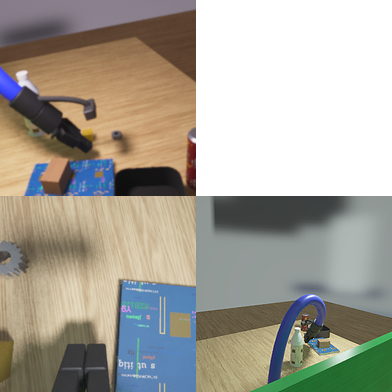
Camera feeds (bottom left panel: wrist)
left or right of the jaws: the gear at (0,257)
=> Left, I think.
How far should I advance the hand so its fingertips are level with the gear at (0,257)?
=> 0.064 meters forward.
